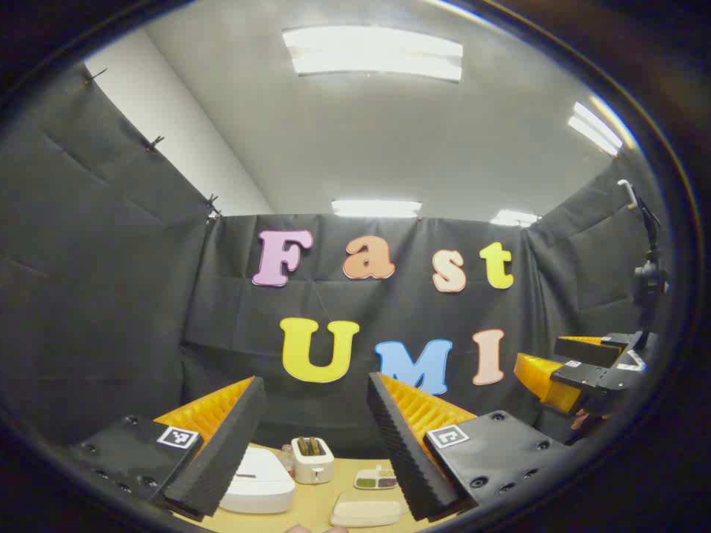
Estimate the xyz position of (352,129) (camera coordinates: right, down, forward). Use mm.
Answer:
(30, -1683, 2179)

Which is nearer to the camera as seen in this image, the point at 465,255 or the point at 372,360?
the point at 372,360

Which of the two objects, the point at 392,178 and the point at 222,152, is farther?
the point at 392,178

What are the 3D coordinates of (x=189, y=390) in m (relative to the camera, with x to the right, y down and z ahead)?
(-0.825, 0.740, 0.831)

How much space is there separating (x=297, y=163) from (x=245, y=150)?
716mm

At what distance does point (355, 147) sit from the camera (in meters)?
2.42

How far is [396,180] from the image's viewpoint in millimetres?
2888

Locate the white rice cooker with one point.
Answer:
(258,481)

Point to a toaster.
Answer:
[312, 459]

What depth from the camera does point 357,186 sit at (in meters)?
3.05

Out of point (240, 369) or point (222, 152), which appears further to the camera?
point (222, 152)

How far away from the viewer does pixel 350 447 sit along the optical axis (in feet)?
2.64

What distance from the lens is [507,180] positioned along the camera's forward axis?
238.7 centimetres

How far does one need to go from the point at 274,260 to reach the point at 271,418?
36.70 inches

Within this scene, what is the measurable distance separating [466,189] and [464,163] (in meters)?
0.51

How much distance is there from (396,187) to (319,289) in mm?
2419

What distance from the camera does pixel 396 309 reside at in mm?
1095

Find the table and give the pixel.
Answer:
(316, 507)

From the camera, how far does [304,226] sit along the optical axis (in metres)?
1.32

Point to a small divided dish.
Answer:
(377, 479)

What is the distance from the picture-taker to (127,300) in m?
0.62
